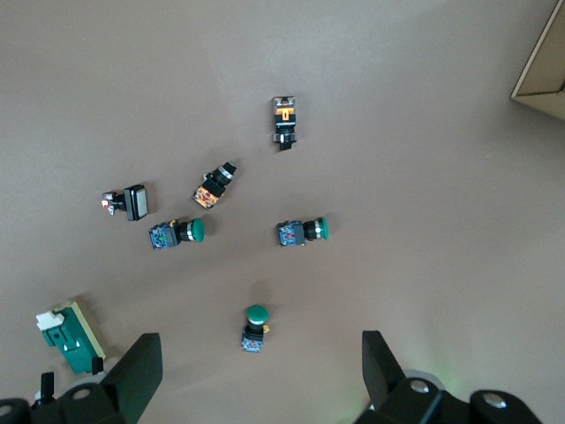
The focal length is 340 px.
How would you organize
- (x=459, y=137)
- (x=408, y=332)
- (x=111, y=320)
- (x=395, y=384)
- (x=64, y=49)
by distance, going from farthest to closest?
(x=408, y=332) → (x=111, y=320) → (x=459, y=137) → (x=64, y=49) → (x=395, y=384)

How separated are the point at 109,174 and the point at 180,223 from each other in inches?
5.20

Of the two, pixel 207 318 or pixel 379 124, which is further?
pixel 207 318

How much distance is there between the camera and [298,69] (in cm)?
50.2

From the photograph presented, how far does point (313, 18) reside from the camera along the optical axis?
48.5cm

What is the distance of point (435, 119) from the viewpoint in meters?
0.537

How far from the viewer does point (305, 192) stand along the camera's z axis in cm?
55.5

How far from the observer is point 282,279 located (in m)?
0.596

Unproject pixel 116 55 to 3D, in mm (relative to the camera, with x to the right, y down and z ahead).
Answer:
(-239, -224, 480)

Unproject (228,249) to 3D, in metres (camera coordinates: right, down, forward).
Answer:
(-0.094, 0.061, 0.574)

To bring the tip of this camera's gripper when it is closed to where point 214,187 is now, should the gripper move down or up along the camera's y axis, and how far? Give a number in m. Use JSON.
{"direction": "up", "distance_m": 0.098}

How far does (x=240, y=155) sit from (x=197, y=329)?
322mm

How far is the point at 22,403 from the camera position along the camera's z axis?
98mm

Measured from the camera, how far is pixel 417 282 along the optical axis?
2.021 ft

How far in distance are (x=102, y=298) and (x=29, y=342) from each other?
0.160 metres

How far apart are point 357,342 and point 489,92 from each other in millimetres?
484

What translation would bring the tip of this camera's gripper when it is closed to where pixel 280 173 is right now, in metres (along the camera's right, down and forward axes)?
(0.004, -0.123, 0.380)

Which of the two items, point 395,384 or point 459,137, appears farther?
point 459,137

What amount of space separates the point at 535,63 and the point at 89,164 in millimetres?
690

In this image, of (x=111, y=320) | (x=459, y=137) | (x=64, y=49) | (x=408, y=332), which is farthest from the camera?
(x=408, y=332)

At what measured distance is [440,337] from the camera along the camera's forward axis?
0.654m

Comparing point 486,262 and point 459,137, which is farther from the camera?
point 486,262

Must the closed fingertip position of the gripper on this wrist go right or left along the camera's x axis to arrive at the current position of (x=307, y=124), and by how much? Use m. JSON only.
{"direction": "right", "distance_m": 0.046}

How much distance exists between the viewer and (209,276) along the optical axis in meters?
0.585

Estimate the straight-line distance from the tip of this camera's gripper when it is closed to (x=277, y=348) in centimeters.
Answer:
50.9

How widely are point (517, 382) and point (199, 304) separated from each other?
2.183 ft

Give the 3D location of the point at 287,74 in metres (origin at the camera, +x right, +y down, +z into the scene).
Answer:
(0.004, -0.205, 0.503)
